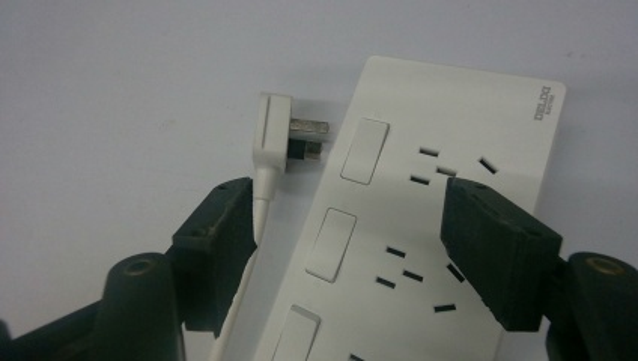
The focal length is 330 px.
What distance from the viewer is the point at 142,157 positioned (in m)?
0.22

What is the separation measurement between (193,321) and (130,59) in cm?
24.6

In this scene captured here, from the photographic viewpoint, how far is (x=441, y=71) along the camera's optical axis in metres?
0.14

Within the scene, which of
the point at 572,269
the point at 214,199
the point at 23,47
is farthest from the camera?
the point at 23,47

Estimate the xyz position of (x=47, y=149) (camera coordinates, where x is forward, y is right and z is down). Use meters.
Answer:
(0.253, -0.211, -0.025)

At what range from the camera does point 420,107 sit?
0.462ft

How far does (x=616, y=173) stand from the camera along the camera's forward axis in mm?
133

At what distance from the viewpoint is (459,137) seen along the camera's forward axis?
0.434 feet

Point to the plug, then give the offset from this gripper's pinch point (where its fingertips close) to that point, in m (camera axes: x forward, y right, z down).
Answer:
[291,139], offset (0.049, -0.022, -0.029)

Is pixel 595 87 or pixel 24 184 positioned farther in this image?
pixel 24 184

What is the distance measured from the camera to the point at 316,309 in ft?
0.44

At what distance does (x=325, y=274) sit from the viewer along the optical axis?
0.14 metres

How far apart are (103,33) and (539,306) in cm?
33.5

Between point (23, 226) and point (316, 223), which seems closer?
point (316, 223)

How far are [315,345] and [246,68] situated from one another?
0.542 ft

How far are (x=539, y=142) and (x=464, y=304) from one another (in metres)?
0.07

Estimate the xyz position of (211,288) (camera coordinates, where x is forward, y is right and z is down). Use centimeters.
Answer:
(7.0, -2.3, 2.3)

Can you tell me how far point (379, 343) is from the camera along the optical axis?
12.3 cm

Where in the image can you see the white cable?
[259,203]
